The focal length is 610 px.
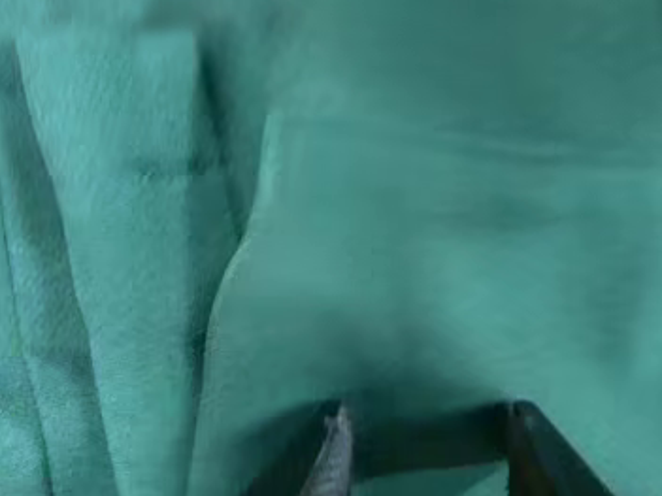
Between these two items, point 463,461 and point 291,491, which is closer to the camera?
point 291,491

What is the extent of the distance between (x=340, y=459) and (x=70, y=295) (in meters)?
0.050

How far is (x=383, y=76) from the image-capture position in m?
0.113

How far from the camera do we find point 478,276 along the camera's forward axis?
0.113 m

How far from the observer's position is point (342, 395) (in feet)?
0.348

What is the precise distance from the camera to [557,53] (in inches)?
4.65

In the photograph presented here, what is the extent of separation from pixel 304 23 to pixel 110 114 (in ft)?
0.117

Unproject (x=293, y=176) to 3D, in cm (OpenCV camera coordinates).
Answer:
(-0.6, -1.3, 10.9)

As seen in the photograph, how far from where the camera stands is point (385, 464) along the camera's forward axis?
0.347 feet

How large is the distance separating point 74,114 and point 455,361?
7.5 centimetres

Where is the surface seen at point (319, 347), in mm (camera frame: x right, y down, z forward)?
(-1, 17, 106)

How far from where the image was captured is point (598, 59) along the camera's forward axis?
119mm

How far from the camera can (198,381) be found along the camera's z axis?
10.7cm

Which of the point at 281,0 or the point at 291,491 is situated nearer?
the point at 291,491

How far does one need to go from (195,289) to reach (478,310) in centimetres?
5.0

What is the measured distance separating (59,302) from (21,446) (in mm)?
22

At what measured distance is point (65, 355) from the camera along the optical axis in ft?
0.344

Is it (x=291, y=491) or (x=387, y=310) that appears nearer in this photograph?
(x=291, y=491)

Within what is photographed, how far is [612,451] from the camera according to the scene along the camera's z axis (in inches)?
4.52

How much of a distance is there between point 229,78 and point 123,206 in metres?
0.028

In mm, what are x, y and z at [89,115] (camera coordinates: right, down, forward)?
(-37, -21, 103)
